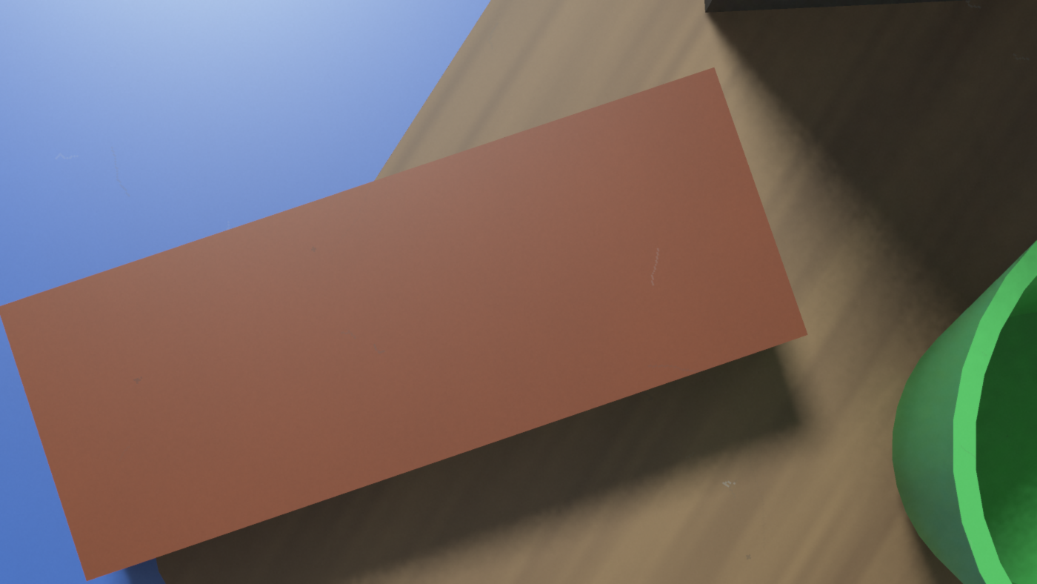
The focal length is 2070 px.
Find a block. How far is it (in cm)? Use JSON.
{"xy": [400, 323], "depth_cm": 33.0}
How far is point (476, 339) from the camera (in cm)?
33.0
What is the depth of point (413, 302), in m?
0.330
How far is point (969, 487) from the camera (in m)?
0.271
